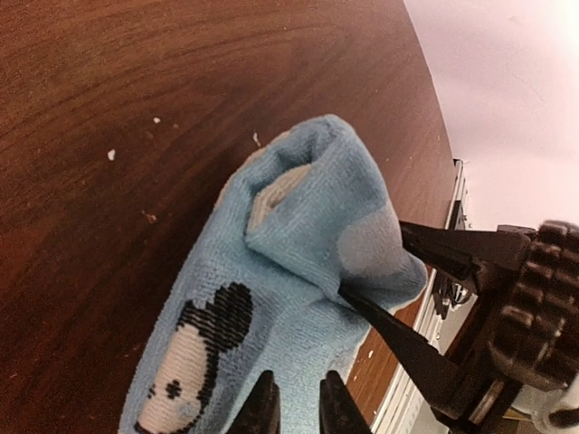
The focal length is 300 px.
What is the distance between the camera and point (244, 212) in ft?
0.355

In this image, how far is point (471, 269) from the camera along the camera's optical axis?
138 mm

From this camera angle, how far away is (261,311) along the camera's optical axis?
0.108 metres

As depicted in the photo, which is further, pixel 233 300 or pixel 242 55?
pixel 242 55

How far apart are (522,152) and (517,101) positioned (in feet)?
0.333

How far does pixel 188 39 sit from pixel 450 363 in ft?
0.572

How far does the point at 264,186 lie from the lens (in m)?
0.114

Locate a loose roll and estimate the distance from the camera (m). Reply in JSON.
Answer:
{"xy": [312, 212], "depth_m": 0.109}

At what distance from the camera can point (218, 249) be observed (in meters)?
0.097

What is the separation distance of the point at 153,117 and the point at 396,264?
0.125 metres

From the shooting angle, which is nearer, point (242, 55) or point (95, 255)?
point (95, 255)

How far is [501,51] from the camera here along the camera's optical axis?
35.2 centimetres

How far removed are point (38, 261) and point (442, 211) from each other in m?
0.429

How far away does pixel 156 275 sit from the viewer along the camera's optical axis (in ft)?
0.321

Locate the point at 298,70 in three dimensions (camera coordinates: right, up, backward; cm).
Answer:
(0.1, 8.9, -15.8)

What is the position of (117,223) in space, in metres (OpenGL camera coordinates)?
(-0.058, 0.001, -0.087)

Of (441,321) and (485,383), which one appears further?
(441,321)

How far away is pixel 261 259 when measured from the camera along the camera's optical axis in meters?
0.112
